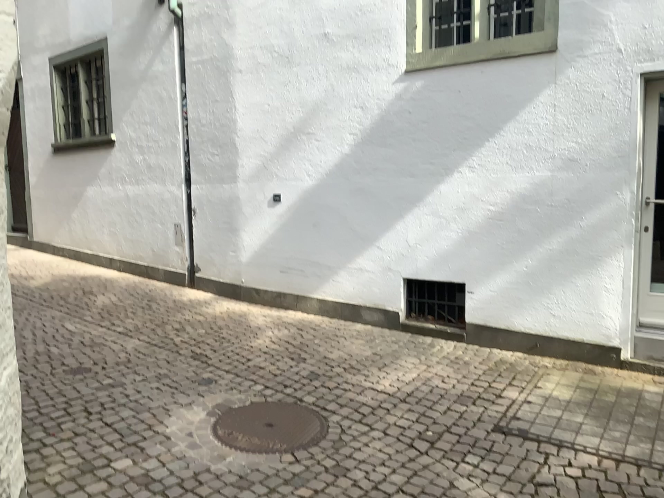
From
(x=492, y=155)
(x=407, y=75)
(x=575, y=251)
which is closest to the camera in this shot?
(x=575, y=251)

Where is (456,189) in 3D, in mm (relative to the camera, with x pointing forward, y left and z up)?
(4754, -1118, 515)

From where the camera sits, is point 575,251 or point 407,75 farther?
point 407,75

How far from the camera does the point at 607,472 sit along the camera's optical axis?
2947 mm

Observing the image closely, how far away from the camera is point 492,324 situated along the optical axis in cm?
466

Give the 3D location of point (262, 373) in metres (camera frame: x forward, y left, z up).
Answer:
(4.52, 0.53, -1.02)

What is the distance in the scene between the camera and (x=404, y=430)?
3.54 m

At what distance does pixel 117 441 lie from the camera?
3279 millimetres

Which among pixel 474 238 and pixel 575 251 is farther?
pixel 474 238

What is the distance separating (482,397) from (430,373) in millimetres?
547

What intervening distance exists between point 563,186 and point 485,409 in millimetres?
1807

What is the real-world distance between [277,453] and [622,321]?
2.70 m

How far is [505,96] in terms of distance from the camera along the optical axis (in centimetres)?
445

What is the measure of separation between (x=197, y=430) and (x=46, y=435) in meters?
0.87

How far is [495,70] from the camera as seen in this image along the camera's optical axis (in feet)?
14.7

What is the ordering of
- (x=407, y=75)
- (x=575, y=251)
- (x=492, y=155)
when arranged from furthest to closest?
(x=407, y=75)
(x=492, y=155)
(x=575, y=251)

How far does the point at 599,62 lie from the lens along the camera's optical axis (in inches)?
158

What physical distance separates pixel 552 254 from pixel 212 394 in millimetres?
2820

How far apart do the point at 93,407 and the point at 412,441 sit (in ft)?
6.99

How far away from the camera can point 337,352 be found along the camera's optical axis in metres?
4.95

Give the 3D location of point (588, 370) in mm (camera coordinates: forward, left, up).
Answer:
(4188, -1987, -922)

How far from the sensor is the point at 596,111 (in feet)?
13.3
